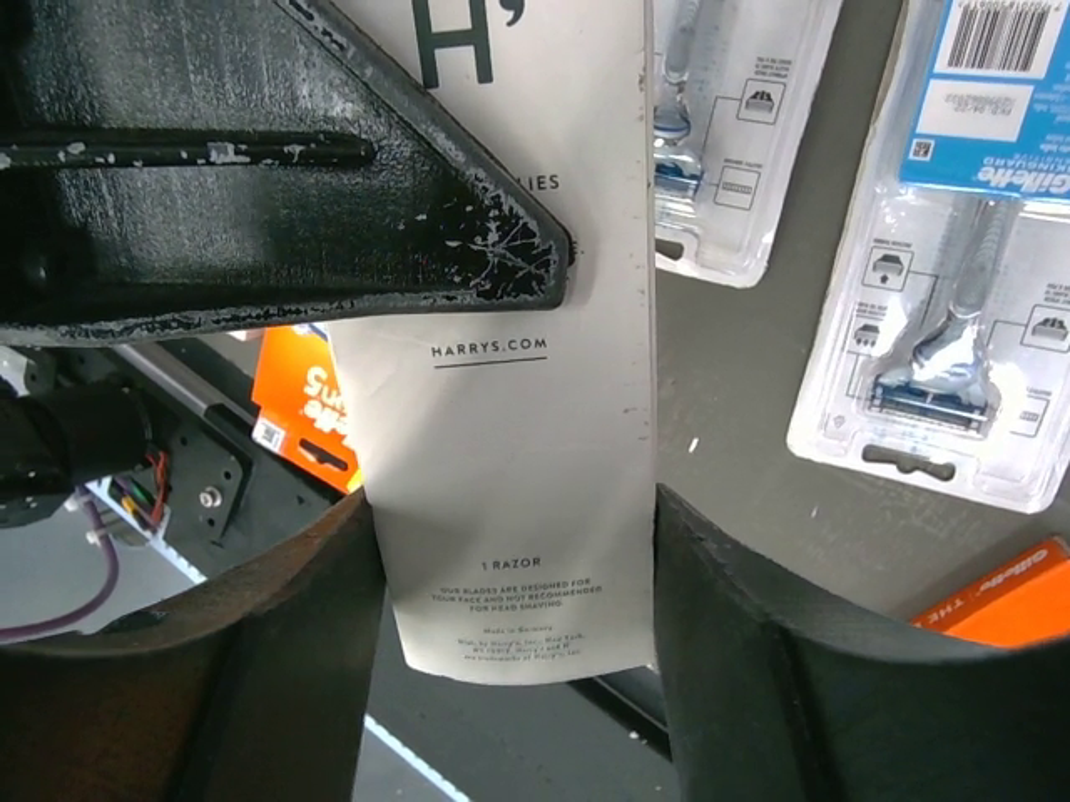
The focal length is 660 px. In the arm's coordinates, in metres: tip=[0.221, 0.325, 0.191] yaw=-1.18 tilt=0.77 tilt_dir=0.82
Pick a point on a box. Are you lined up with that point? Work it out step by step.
Box: pixel (303, 425)
Spot straight below the gripper: (518, 495)
Gap right in the picture ≈ -0.198 m
Gap up in the picture ≈ -0.033 m (as if seen from straight overhead; perspective puts the point's pixel above the landing spot)
Picture right, in the arm's axes = (cos(yaw), sin(yaw)) = (cos(-1.18), sin(-1.18)) = (0.381, -0.925)
Picture up, in the arm's axes = (-sin(yaw), cos(yaw)) = (0.925, 0.381)
Move = gap right × picture right + gap up × picture up = -0.198 × (0.381, -0.925) + (-0.033) × (0.925, 0.381) = (-0.106, 0.171) m
New position = tip + move = (0.221, 0.325) + (-0.106, 0.171) = (0.115, 0.496) m
Distance to move = √((-0.106)² + 0.171²) = 0.201 m
Lined up (within 0.02 m)? 0.201 ≥ 0.02, so no
